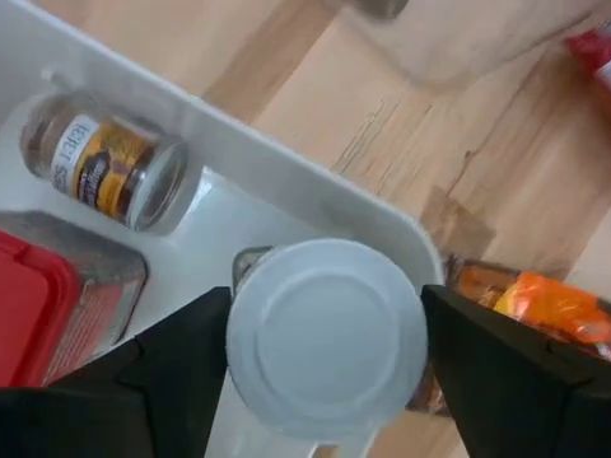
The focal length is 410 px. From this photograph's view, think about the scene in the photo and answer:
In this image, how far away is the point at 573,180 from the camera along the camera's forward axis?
22.0 centimetres

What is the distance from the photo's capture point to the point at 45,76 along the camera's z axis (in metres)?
0.175

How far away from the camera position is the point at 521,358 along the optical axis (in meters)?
0.069

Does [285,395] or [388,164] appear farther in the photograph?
[388,164]

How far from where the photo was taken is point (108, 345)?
0.173 metres

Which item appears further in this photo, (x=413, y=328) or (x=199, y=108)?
(x=199, y=108)

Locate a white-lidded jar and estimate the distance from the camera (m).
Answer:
[325, 331], 0.091 m

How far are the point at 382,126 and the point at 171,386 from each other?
175 mm

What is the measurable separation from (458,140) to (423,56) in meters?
0.047

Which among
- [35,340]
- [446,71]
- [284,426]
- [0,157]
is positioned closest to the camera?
[284,426]

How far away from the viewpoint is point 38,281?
110mm

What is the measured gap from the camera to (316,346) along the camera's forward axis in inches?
3.57

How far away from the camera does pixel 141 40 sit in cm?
20.0

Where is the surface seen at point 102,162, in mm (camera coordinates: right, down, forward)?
(-76, -25, 153)

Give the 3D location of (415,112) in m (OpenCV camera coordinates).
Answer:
(0.056, -0.060, 0.213)

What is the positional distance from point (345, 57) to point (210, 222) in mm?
107

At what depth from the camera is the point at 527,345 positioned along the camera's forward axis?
0.072 metres
